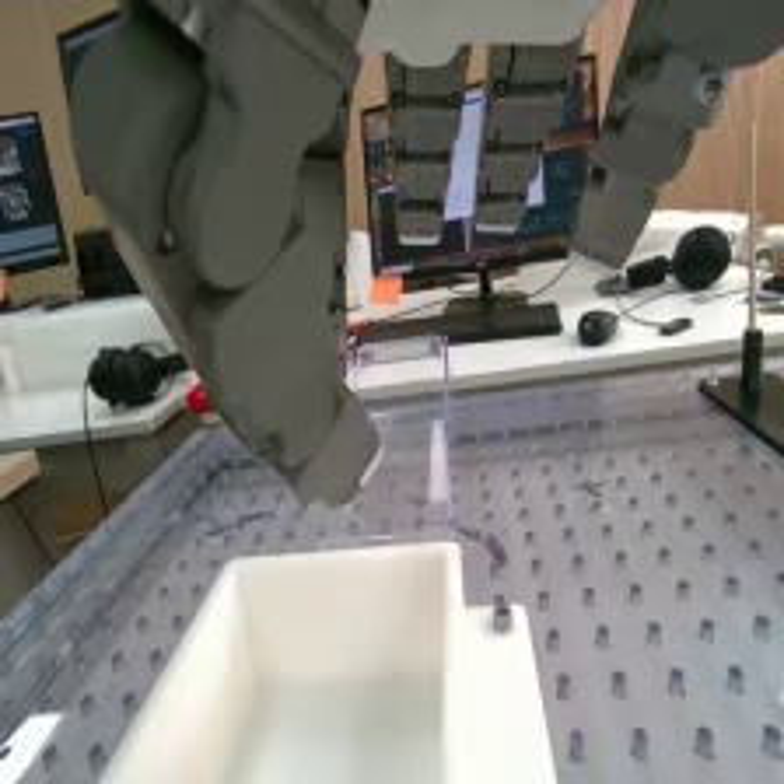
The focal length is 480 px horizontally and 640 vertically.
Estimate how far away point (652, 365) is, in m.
0.78
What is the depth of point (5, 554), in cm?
100.7
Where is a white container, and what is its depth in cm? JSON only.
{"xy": [351, 666], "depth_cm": 22.0}
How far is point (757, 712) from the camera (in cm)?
19.1
